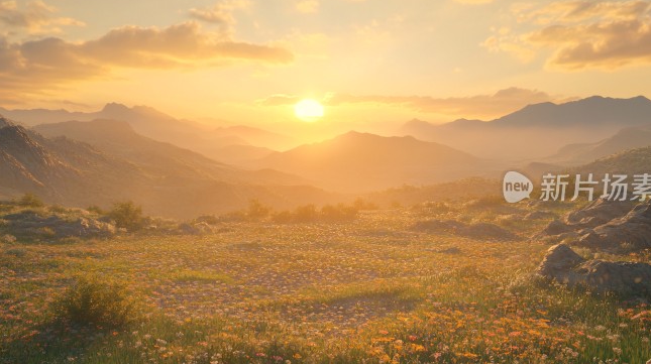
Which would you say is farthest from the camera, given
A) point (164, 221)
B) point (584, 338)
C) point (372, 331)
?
point (164, 221)

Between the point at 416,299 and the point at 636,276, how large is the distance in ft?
21.9

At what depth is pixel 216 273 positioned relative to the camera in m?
19.7

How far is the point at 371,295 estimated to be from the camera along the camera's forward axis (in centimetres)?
1560

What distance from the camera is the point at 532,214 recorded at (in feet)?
136

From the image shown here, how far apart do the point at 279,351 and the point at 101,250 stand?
2041 centimetres

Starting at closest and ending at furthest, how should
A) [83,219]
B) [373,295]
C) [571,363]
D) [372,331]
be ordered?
[571,363], [372,331], [373,295], [83,219]

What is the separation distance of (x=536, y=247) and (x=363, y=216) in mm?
24063

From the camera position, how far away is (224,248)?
88.6ft

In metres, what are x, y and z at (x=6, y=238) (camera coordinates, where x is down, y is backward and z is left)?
(3.62, -25.72, 20.29)

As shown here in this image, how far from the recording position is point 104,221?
35.8 meters

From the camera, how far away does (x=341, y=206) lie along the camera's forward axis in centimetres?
4982

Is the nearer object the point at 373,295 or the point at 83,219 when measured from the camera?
the point at 373,295

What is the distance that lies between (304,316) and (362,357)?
17.7 feet

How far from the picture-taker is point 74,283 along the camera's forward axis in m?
15.8

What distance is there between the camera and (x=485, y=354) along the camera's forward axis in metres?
7.67

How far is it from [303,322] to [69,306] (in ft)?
20.4

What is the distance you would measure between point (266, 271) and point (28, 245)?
1619cm

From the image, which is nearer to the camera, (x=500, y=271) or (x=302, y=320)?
(x=302, y=320)

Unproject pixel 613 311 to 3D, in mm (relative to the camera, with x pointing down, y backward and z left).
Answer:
(3383, -10632, -7509)

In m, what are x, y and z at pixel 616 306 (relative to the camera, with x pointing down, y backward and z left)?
(3.41, -11.14, -7.95)

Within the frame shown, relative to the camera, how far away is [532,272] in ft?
50.6

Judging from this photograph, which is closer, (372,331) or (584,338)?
(584,338)
